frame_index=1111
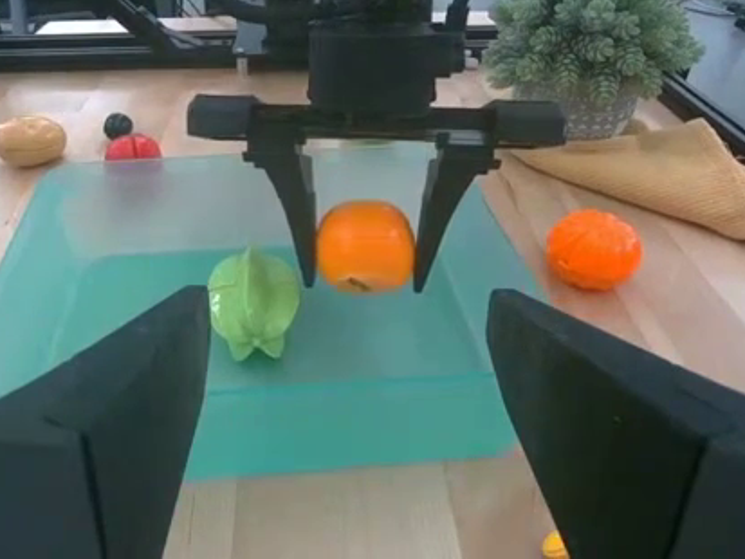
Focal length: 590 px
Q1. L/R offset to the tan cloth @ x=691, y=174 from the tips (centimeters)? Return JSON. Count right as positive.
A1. {"right_cm": 26.9}

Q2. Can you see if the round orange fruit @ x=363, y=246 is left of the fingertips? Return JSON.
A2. {"value": false}

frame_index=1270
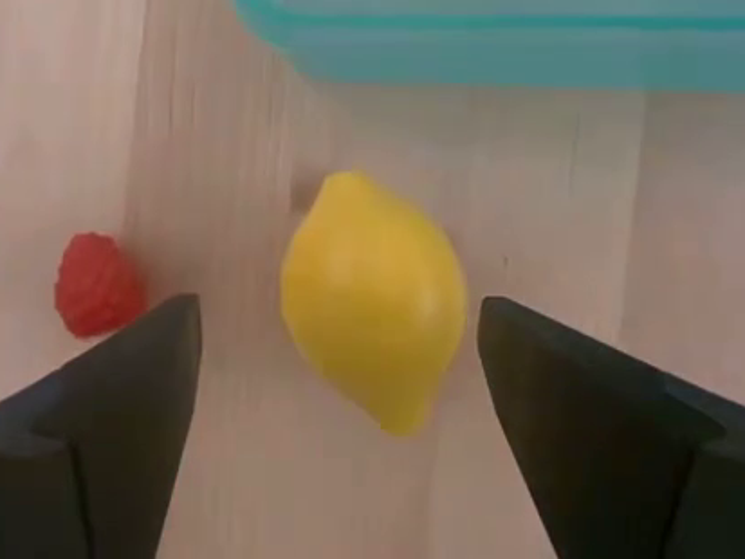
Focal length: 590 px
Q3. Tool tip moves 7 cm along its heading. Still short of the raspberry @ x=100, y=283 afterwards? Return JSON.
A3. {"value": false}

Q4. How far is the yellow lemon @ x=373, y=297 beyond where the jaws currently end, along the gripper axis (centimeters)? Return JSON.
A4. {"value_cm": 1.4}

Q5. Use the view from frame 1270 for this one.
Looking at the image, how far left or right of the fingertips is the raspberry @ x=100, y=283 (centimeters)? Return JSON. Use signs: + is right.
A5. {"right_cm": -6.0}

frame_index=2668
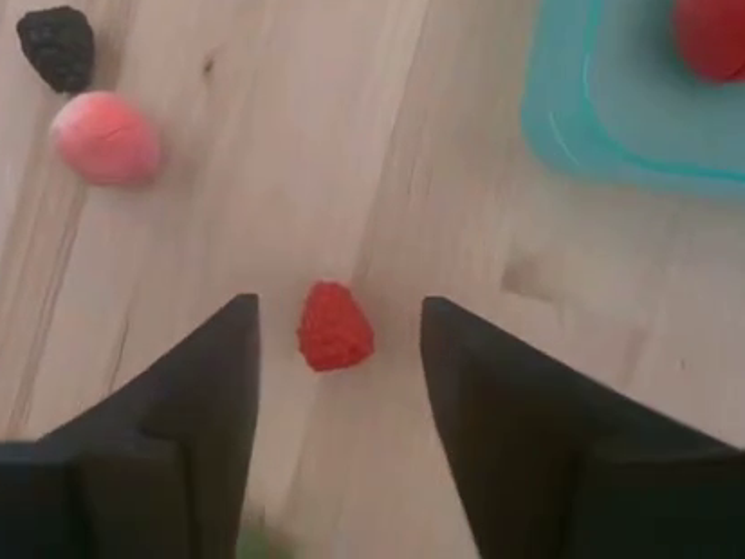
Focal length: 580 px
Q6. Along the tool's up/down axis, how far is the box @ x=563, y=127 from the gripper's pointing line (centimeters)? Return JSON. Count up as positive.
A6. {"up_cm": 2.1}

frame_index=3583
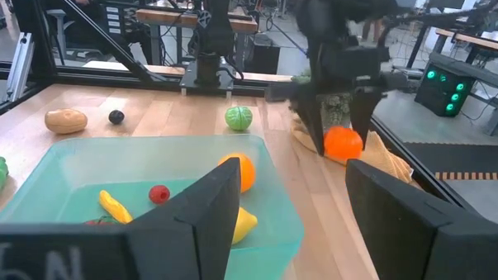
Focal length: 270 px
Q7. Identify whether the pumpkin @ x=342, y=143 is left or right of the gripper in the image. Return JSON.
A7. {"value": "right"}

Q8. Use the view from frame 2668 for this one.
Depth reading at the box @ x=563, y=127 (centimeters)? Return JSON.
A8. {"value_cm": 18.6}

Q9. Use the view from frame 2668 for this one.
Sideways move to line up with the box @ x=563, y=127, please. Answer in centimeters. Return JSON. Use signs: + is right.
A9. {"right_cm": 7.6}

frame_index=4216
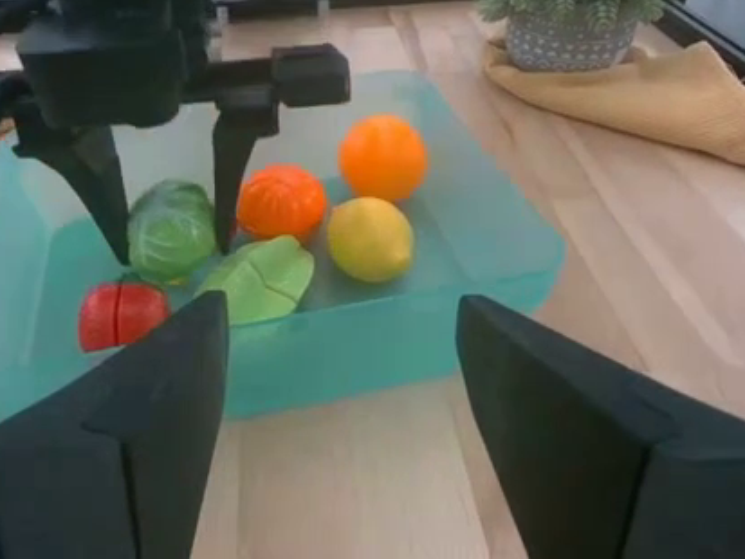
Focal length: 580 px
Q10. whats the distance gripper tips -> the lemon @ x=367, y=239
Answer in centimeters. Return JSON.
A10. {"value_cm": 18.7}

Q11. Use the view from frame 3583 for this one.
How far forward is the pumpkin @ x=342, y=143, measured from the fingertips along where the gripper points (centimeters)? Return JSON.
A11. {"value_cm": 21.5}

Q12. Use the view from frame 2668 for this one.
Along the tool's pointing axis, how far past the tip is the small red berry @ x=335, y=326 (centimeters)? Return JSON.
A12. {"value_cm": 5.6}

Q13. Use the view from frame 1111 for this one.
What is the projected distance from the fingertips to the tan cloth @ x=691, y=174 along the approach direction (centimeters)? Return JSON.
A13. {"value_cm": 30.1}

